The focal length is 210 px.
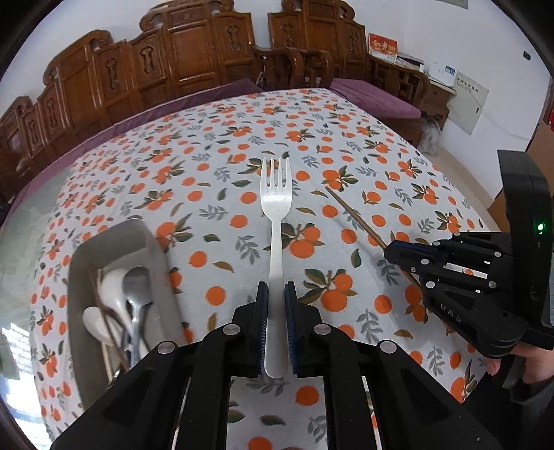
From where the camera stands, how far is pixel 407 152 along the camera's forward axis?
14.50 inches

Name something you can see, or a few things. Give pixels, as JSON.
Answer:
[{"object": "white fork", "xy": [276, 222]}]

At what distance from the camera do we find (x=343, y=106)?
0.492 metres

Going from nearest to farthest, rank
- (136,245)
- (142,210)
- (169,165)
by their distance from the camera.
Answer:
(136,245), (142,210), (169,165)

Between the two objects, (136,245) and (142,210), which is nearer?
(136,245)

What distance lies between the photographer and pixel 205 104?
0.502m

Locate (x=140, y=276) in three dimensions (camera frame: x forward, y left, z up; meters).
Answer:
(0.201, 0.152, -0.045)

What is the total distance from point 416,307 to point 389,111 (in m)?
0.947

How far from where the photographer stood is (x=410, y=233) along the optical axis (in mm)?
249

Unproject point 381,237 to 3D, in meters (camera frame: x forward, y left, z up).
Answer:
(0.245, -0.131, -0.002)

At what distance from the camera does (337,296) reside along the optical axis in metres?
0.204

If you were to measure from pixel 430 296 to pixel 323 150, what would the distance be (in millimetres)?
303

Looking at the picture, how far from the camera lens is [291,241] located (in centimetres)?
24.2

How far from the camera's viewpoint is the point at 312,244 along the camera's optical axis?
0.786 ft

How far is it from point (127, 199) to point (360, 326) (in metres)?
0.377

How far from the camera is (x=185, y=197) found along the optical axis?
11.18 inches

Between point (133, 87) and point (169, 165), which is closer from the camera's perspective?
point (169, 165)

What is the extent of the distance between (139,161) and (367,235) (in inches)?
16.92
